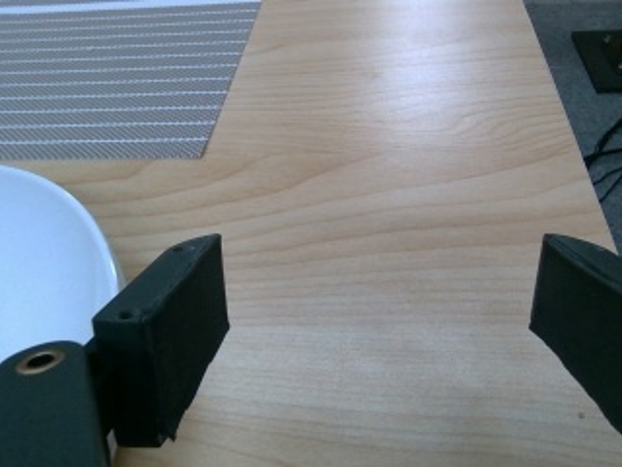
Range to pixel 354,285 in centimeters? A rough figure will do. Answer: 16 centimeters.
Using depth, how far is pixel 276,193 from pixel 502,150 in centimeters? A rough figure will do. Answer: 10 centimeters.
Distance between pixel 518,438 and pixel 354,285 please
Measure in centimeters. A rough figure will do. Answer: 7 centimeters.
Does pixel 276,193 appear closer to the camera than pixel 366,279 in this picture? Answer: No.
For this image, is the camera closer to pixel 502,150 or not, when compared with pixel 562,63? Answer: Yes.
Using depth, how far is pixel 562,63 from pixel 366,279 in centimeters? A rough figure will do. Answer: 154 centimeters.
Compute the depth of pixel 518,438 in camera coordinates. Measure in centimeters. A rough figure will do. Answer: 12 centimeters.
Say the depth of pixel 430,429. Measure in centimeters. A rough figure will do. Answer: 13 centimeters.
